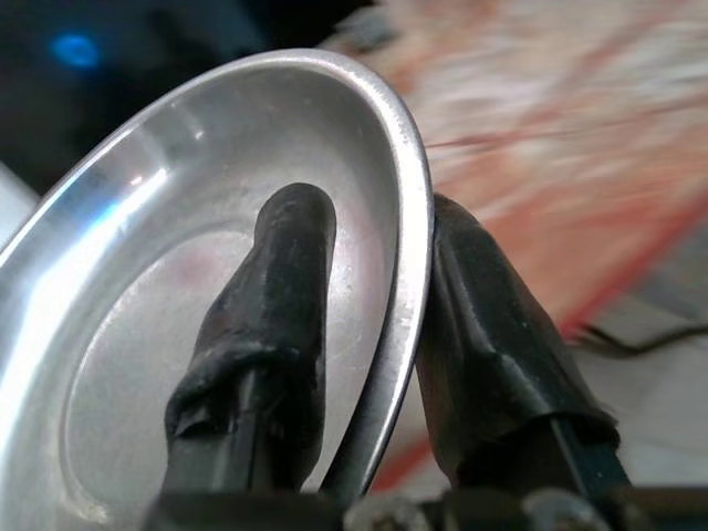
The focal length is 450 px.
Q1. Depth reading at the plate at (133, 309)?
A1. 173 mm

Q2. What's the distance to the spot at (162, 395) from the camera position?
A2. 139 mm

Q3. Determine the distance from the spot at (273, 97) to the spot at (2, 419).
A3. 151 mm

